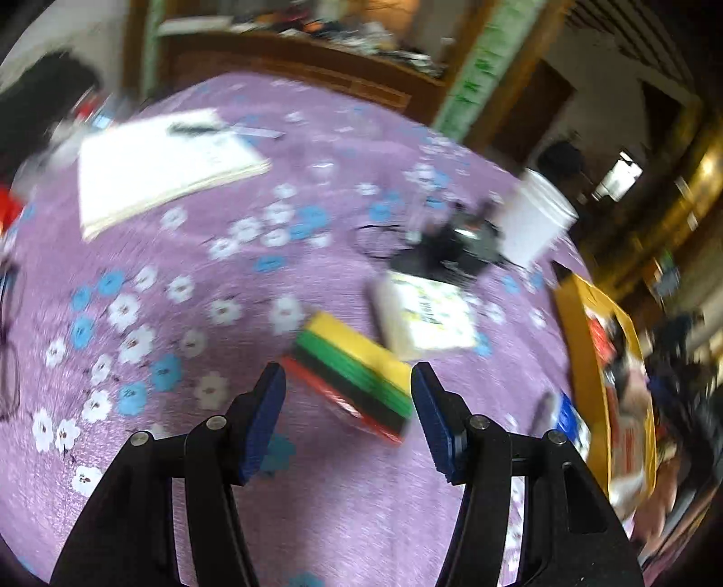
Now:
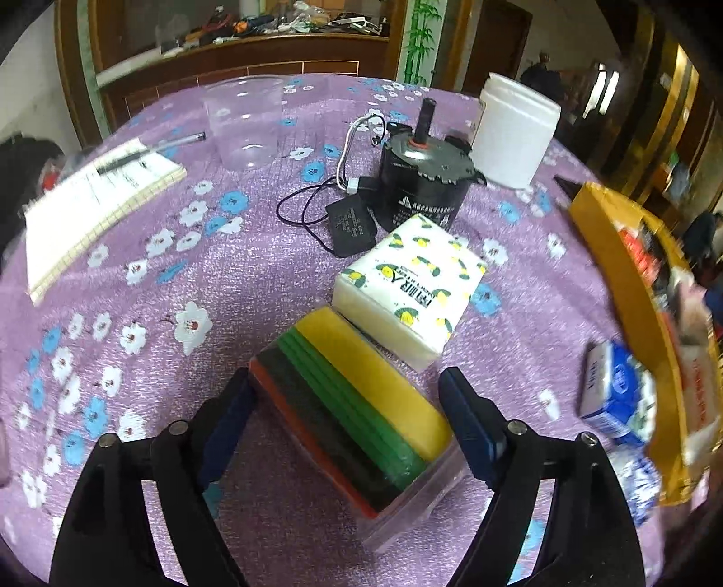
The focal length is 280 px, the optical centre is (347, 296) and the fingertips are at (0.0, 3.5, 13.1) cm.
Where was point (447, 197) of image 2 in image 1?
[474, 268]
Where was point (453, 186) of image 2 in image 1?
[484, 263]
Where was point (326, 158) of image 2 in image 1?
[391, 204]
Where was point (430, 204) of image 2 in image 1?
[461, 269]
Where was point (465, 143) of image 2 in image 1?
[496, 226]
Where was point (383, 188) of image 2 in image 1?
[435, 248]
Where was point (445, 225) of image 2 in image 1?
[465, 285]
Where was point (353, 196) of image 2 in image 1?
[417, 250]
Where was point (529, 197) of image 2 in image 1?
[527, 275]
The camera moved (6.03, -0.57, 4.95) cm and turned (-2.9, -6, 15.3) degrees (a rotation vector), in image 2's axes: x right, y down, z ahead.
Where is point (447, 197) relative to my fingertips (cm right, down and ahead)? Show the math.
Same point in image 1: (474, 268)
Lens distortion: too large to triangulate
Depth ≈ 14.2 cm
Right of the camera ≈ 5.6 cm
Down from the camera ≈ -5.5 cm
From the fingertips = (right, down, depth) - fingertips = (5.6, -5.5, 14.2) - (0.0, 3.5, 13.1) = (5.6, -9.0, 1.1) cm
If I closed now, would that point be between the fingertips? no
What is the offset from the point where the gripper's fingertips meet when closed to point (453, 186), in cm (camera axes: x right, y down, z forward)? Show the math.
Same point in image 1: (484, 263)
Lens distortion: too large to triangulate
Depth ≈ 13.6 cm
Right of the camera ≈ 5.8 cm
Down from the camera ≈ -6.0 cm
From the fingertips = (right, down, depth) - fingertips = (5.8, -6.0, 13.6) - (0.0, 3.5, 13.1) = (5.8, -9.5, 0.5) cm
If I closed now, would that point be between the fingertips? no
